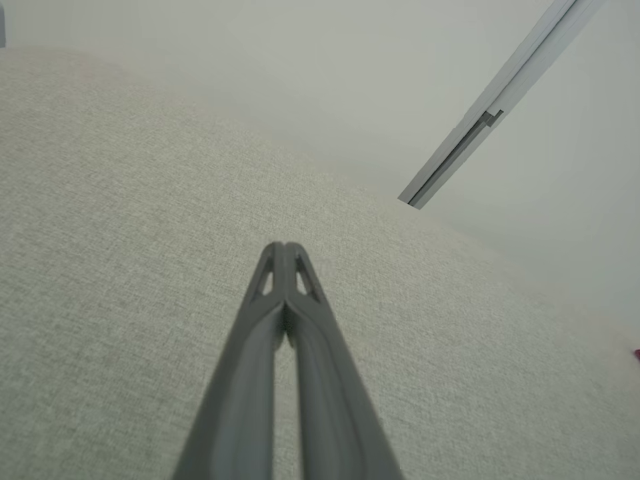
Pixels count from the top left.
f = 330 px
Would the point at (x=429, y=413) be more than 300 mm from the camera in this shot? No.
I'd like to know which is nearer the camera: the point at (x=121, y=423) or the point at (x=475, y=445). The point at (x=121, y=423).
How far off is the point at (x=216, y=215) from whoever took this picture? ~239 mm.
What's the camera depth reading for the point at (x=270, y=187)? ~305 mm.
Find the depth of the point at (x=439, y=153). ~713 mm.
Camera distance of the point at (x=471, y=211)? ~786 mm.
